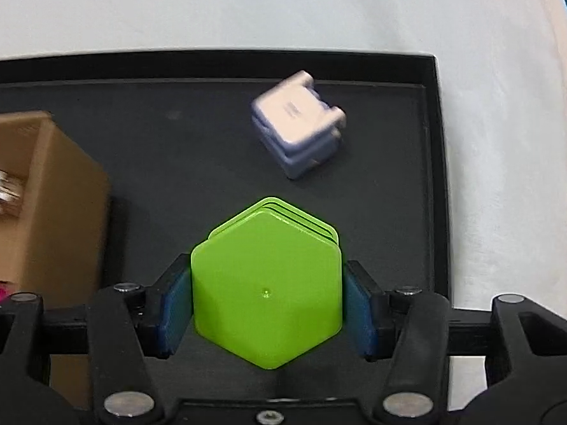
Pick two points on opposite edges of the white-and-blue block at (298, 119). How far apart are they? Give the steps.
Physical span ≈ 6.0 cm
Endpoints: (276, 84), (324, 161)
Apparent span = √((324 - 276)² + (161 - 84)²) = 91 px
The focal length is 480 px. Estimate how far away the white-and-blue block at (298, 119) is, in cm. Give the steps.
Distance from the camera = focal length · physical span / apparent span = 480 · 6.0 / 91 = 31.6 cm
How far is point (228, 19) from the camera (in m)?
0.393
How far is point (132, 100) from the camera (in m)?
0.369
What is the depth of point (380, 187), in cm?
31.1
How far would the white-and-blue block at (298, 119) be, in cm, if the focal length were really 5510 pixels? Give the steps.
Distance from the camera = focal length · physical span / apparent span = 5510 · 6.0 / 91 = 363.3 cm
